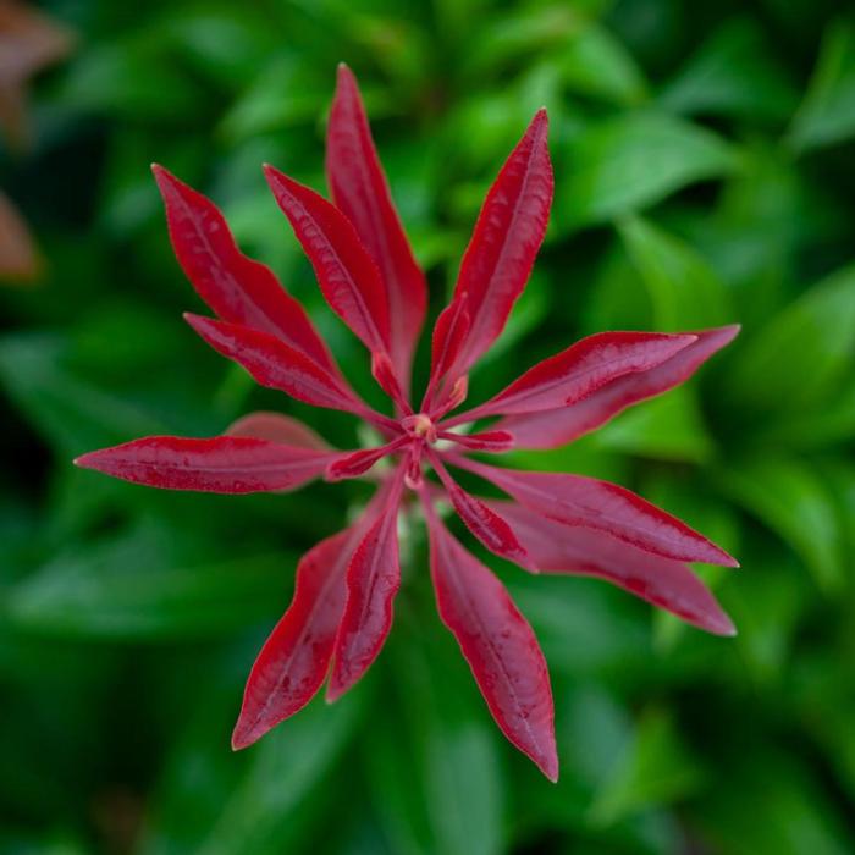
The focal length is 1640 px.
Prompt: Guess how far the red leaf at 375,216 is from the lens. (Unit: centimetres) Reply in plain English.
Response: From the lens, the red leaf at 375,216 is about 30.0 cm away.

Prompt: Guess how far the star-shaped leaf arrangement at 424,432 is from the lens. (Unit: centimetres) Reply in plain English.
Response: From the lens, the star-shaped leaf arrangement at 424,432 is about 27.2 cm away.

Prompt: Guess how far the surface at 624,638 is from the lens. (Unit: centimetres) Reply in plain English.
Response: From the lens, the surface at 624,638 is about 39.8 cm away.

